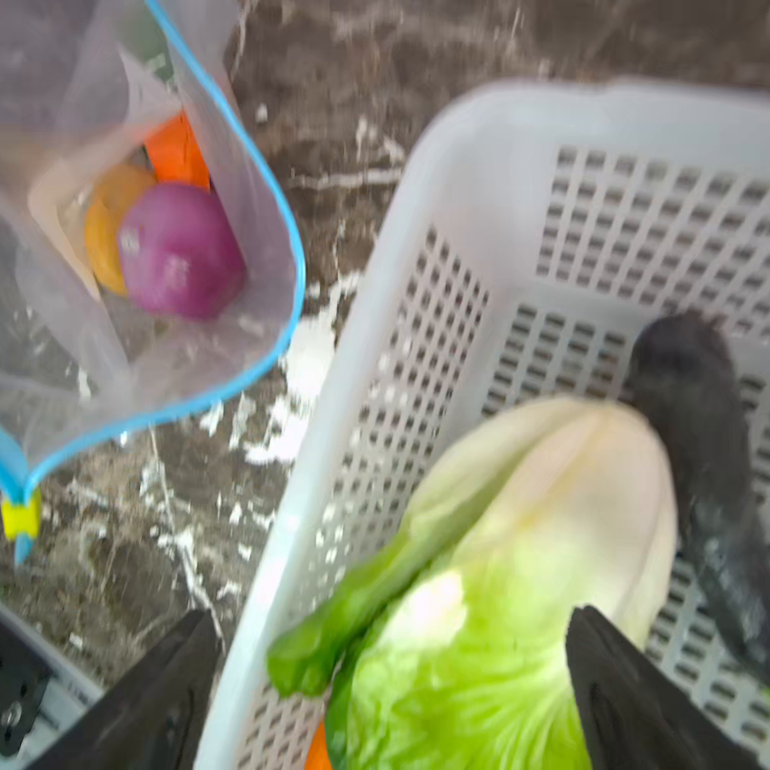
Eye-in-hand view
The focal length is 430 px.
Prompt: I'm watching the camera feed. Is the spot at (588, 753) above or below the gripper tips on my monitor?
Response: Below.

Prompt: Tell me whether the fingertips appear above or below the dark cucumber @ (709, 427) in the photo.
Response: Below.

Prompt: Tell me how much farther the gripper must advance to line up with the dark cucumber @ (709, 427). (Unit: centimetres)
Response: 9.1

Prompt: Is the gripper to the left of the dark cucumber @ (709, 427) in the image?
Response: Yes.

